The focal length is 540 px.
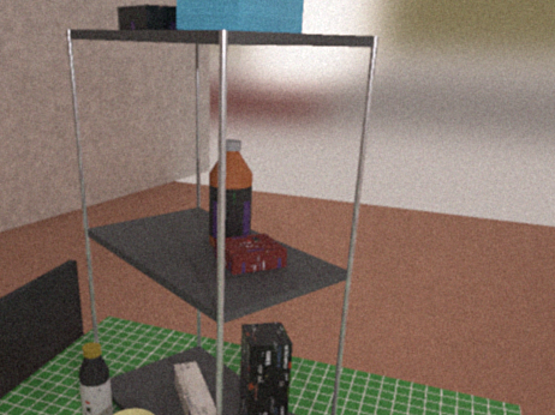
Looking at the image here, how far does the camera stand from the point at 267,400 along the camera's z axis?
841mm

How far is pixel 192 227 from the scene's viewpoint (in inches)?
37.22

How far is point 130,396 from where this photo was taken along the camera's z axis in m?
0.96

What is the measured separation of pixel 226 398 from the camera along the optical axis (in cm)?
97.7

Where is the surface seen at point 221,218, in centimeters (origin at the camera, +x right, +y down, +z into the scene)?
(-6.3, 1.3, 60.0)

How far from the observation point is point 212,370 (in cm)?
106.5

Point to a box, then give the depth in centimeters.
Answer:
[238,5], 59.9 centimeters

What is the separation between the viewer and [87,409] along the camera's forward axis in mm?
875

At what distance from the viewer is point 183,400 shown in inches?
36.69

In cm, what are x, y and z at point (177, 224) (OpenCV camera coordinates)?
(-17.9, 3.1, 95.4)

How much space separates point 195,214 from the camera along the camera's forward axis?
102.0 cm
